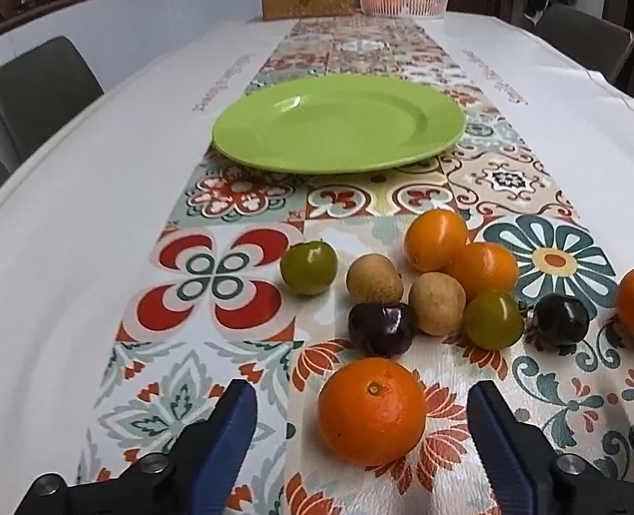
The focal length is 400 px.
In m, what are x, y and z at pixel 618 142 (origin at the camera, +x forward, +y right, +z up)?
(0.330, 0.326, 0.136)

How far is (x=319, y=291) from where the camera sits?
0.642 feet

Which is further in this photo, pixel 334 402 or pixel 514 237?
pixel 514 237

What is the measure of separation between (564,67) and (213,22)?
177.6cm

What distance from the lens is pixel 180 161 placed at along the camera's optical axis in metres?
0.333

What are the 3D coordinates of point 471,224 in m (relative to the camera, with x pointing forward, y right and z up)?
(0.234, 0.096, 0.022)

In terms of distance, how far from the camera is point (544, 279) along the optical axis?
0.636ft

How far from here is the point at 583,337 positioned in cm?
15.0

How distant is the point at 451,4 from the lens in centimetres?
197.3

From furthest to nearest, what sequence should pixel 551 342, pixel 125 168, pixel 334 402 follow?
pixel 125 168 > pixel 551 342 > pixel 334 402

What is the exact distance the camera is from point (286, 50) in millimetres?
623

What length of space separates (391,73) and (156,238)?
37.5 cm

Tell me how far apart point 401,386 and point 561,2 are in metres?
2.293

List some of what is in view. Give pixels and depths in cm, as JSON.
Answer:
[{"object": "empty round green plastic plate", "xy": [338, 124], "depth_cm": 34.2}, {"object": "round orange fruit", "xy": [371, 412], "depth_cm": 12.1}]

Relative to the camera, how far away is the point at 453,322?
0.531 ft

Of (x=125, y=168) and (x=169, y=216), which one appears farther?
(x=125, y=168)

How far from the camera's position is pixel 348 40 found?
659 millimetres

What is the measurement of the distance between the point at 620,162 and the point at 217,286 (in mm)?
372
